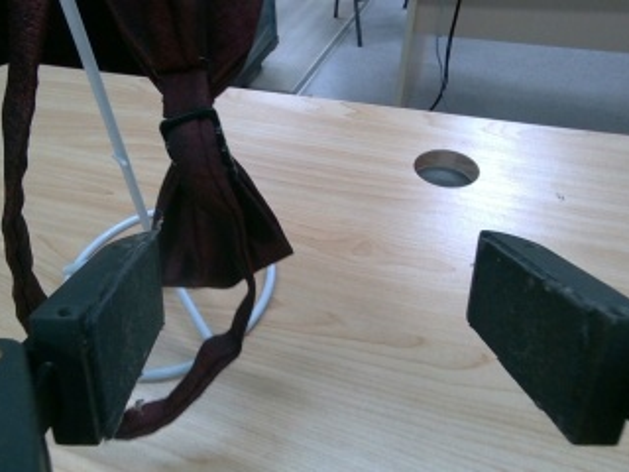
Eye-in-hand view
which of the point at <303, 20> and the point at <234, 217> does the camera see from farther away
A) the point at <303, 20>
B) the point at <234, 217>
A
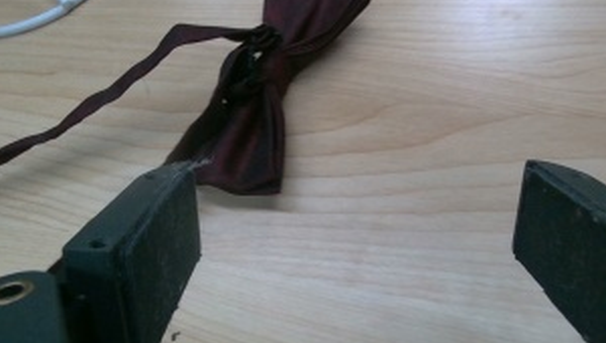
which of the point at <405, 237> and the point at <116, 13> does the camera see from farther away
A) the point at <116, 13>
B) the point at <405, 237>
A
